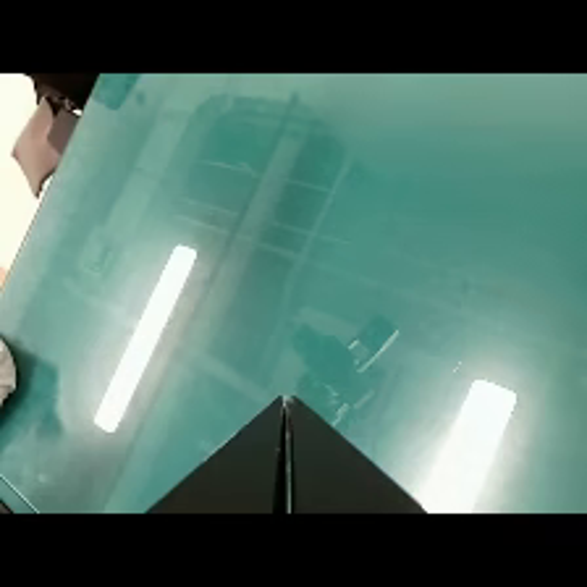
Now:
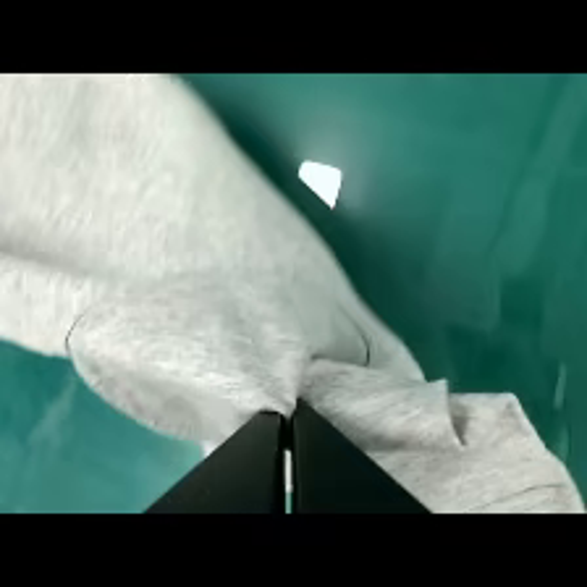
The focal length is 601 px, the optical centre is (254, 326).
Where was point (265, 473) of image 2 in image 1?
on the gripper
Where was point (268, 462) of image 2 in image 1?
on the gripper
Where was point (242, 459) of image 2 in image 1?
on the gripper
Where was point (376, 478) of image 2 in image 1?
on the gripper
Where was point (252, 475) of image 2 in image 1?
on the gripper
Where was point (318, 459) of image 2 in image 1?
on the gripper
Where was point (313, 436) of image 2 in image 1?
on the gripper
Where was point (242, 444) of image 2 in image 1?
on the gripper
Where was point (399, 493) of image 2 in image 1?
on the gripper
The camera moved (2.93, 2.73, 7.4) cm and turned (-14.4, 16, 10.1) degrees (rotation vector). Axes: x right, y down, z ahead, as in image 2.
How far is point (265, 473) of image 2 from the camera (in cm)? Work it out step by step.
Match in image 1: it moves with the camera, so can't triangulate
Depth ≈ 12.0 cm
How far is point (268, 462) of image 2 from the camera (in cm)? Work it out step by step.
Match in image 1: it moves with the camera, so can't triangulate
Depth ≈ 12.4 cm
